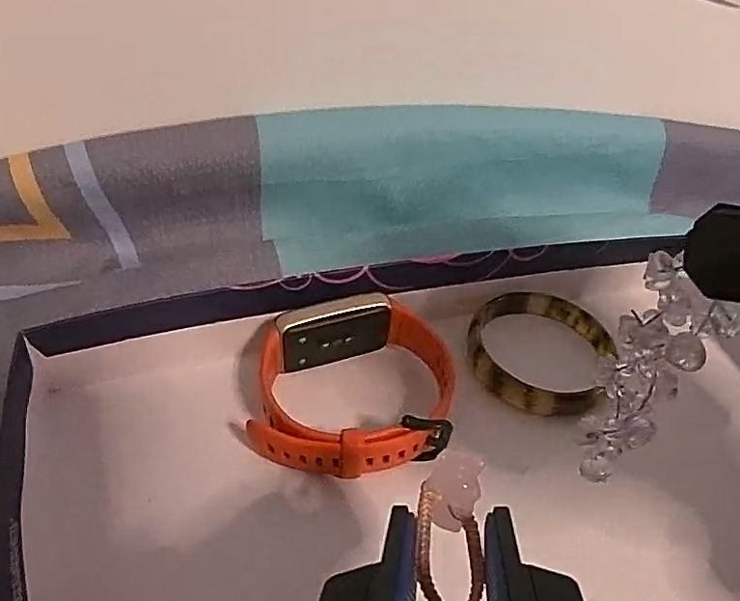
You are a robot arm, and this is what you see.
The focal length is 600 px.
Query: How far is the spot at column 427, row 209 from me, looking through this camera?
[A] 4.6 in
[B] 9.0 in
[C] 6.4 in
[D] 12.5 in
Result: D
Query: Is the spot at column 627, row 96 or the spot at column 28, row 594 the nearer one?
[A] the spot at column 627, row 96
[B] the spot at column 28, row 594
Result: B
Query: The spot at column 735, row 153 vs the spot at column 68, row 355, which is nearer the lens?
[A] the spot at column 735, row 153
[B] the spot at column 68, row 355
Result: B
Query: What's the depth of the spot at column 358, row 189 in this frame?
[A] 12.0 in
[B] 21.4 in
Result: A
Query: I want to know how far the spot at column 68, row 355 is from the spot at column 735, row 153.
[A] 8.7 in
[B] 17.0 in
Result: B
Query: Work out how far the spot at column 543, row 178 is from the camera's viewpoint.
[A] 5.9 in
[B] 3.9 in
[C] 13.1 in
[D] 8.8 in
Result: C
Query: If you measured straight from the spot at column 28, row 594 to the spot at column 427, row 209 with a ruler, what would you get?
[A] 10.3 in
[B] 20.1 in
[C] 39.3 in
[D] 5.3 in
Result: A
